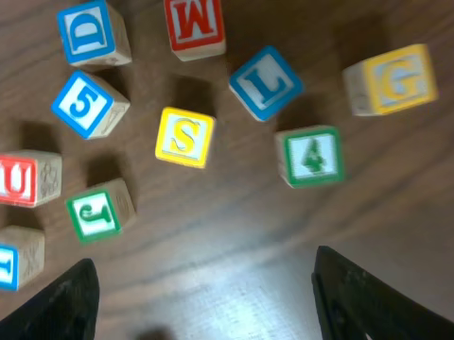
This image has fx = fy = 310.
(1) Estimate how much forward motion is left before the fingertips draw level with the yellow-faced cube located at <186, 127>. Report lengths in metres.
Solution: 0.099 m
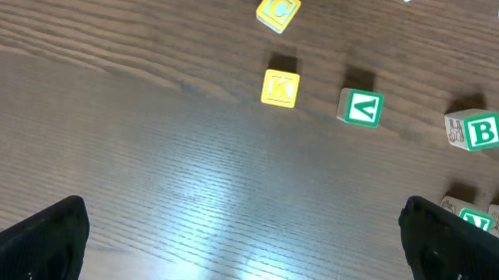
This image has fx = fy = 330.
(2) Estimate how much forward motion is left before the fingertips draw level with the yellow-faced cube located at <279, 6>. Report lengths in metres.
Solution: 0.221 m
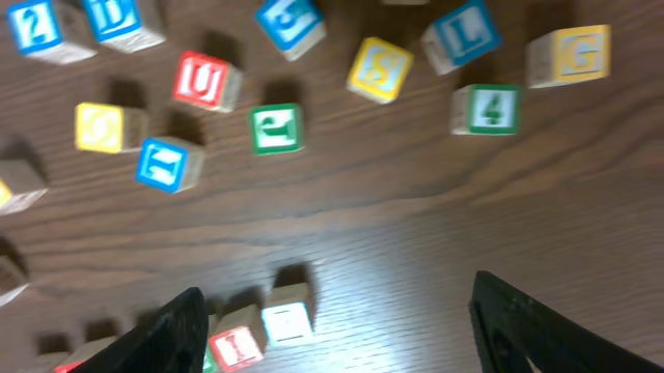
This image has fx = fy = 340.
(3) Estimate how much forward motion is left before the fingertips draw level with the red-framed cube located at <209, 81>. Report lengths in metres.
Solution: 0.148 m
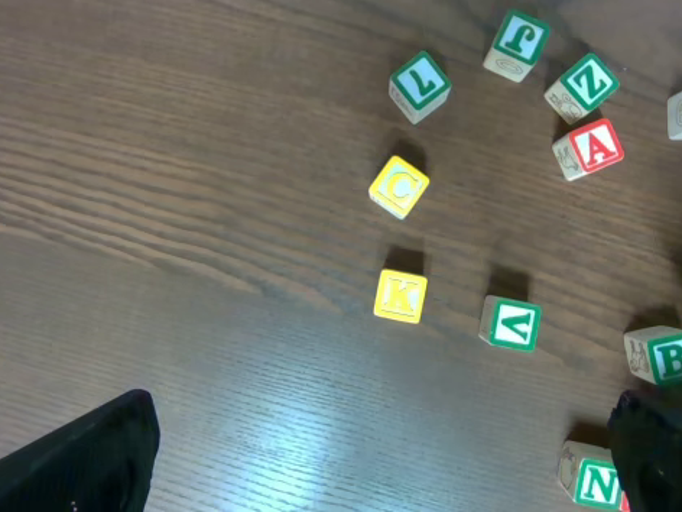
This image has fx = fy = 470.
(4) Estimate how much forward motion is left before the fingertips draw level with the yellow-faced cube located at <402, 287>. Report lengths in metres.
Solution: 0.191 m
